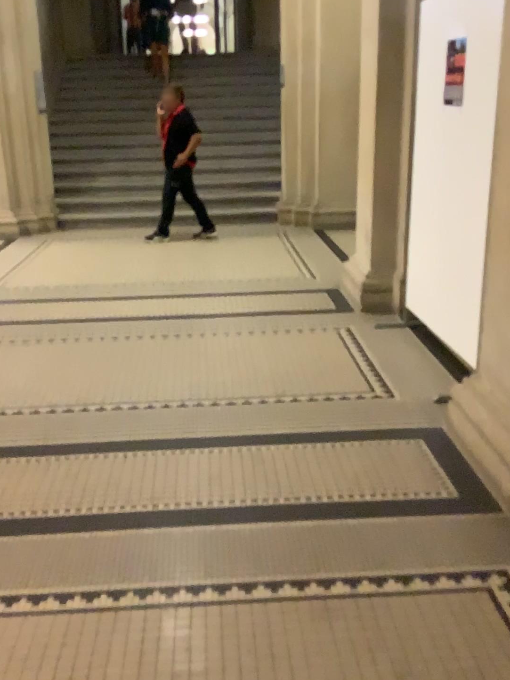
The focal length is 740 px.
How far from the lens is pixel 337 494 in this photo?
2819mm

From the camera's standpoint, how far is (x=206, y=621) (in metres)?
2.12

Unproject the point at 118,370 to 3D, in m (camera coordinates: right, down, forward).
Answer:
(-0.76, 0.17, 4.08)

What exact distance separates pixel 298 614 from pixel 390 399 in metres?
1.65

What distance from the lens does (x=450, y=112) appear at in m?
3.75

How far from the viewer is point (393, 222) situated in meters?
4.79

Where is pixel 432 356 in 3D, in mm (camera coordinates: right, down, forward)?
(1003, 92, 4203)

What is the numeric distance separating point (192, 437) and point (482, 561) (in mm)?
1373

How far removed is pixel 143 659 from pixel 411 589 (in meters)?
0.82

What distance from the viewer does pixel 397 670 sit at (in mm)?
1951

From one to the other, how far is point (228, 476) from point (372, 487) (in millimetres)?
567

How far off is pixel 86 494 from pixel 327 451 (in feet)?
3.32

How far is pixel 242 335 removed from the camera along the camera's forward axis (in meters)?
4.62

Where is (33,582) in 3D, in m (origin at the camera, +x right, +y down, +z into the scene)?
(-0.68, 0.75, 2.29)

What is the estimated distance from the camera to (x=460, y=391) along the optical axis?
324 cm

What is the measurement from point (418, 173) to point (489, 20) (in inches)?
48.9

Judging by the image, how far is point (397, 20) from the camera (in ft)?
15.0

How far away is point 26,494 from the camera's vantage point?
2.83 meters
